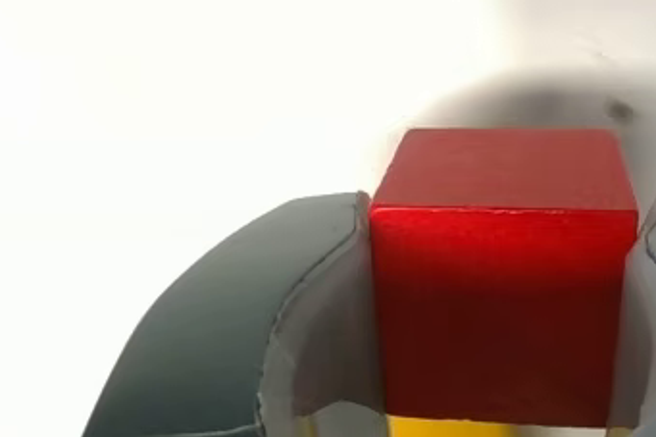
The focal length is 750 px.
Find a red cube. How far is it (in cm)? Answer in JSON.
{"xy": [504, 231], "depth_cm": 11.3}
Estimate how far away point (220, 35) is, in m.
0.216
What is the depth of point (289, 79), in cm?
22.0
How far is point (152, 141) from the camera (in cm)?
23.1
